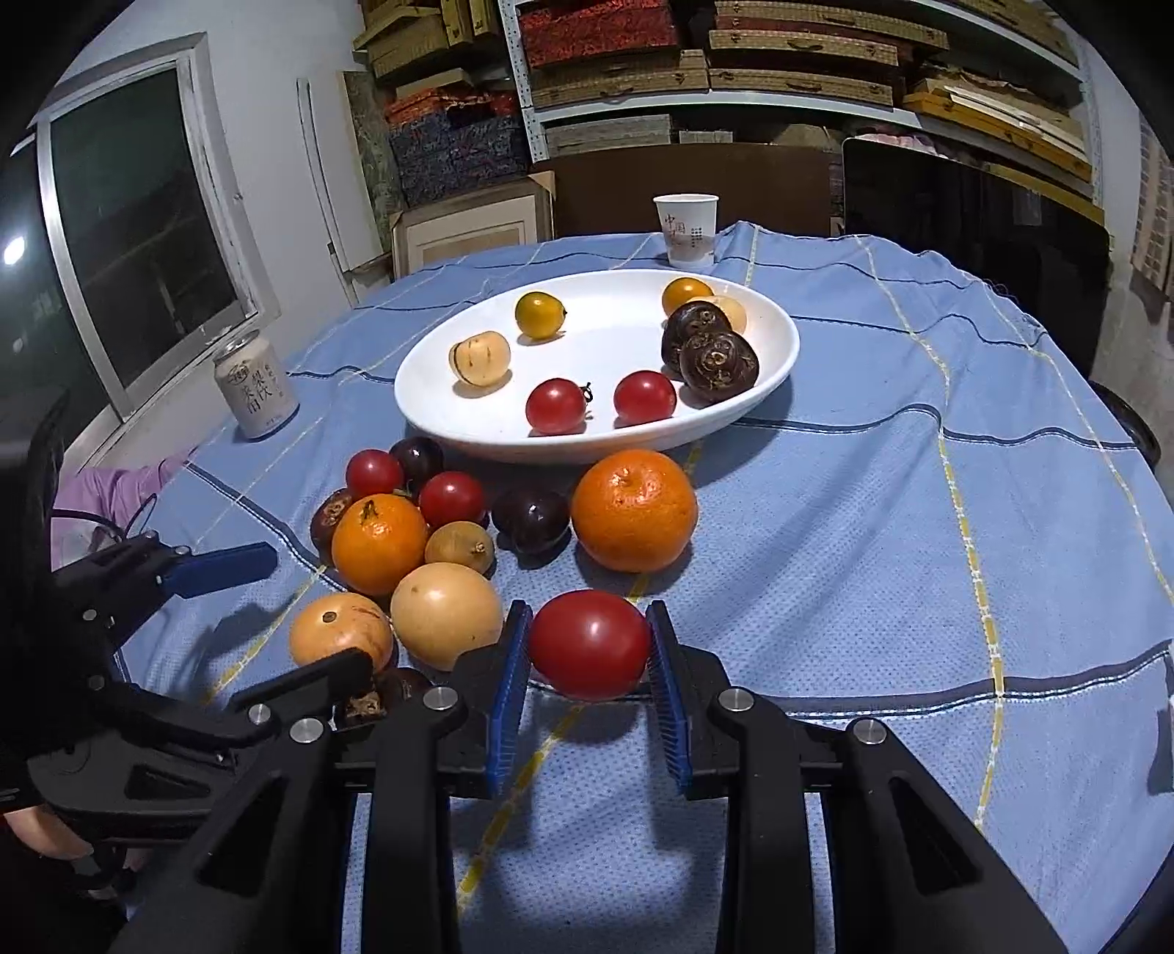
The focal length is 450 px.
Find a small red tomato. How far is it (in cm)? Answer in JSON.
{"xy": [646, 395], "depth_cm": 21.3}
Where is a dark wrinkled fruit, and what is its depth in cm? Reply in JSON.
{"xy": [719, 362], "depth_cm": 21.9}
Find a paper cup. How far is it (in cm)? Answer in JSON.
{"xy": [687, 213], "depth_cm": 40.9}
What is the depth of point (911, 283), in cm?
38.1
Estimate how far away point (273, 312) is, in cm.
109.5
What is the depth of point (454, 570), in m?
0.152
